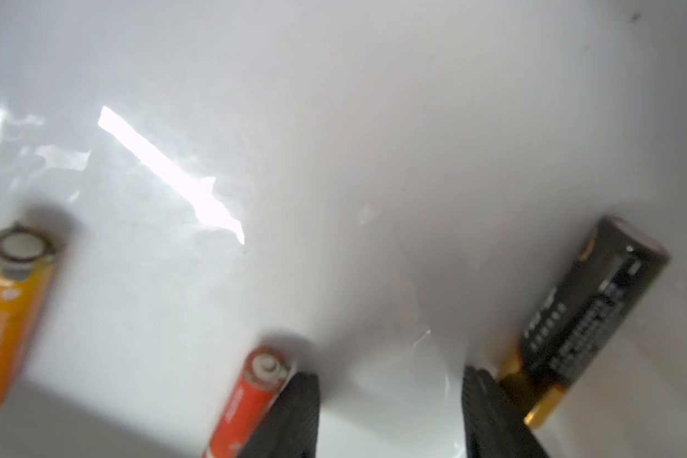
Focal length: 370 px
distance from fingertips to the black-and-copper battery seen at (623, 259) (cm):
6.1
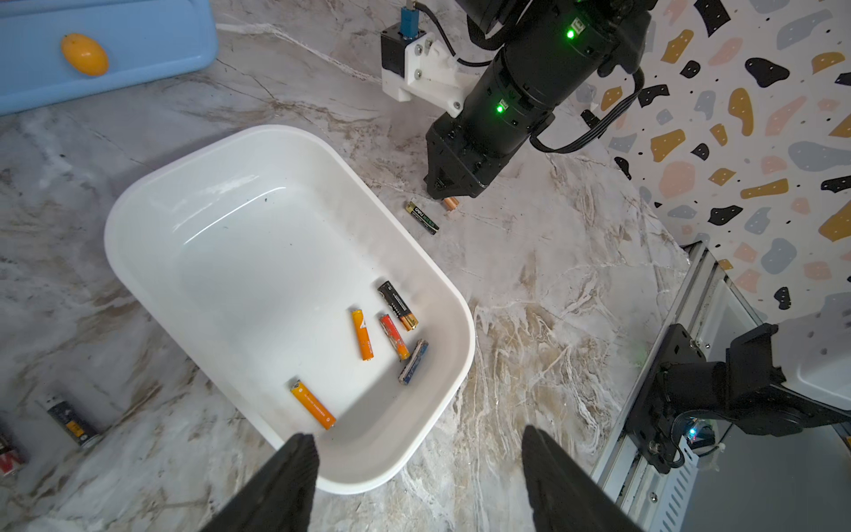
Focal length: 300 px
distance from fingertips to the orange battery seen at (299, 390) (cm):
17.5
